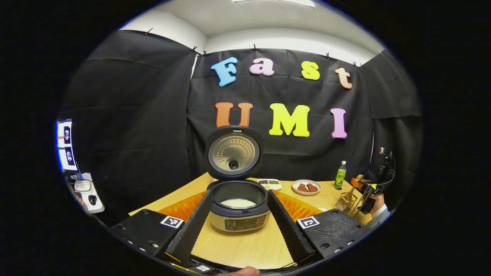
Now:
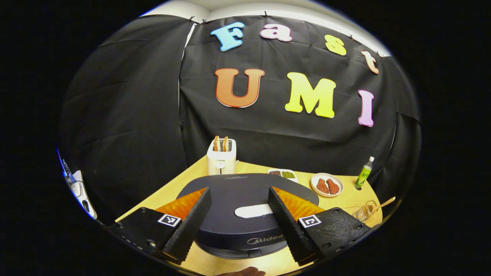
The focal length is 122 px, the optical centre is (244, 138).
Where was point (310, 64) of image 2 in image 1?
[288, 94]
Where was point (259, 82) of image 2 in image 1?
[248, 114]
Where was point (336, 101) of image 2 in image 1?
[310, 122]
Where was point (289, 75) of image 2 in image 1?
[271, 106]
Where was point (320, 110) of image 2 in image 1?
[297, 132]
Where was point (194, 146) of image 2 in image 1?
[197, 164]
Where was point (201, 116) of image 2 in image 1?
[204, 140]
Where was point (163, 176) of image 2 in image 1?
[169, 188]
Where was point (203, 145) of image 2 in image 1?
[204, 163]
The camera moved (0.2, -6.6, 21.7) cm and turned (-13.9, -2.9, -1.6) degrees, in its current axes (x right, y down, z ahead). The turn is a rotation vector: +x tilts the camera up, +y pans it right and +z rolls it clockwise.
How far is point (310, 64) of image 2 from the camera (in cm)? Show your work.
Same point in image 1: (288, 94)
Lens distortion: too large to triangulate
Estimated depth ≈ 56.7 cm
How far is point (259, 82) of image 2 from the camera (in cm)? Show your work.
Same point in image 1: (248, 114)
Lens distortion: too large to triangulate
Estimated depth ≈ 68.0 cm
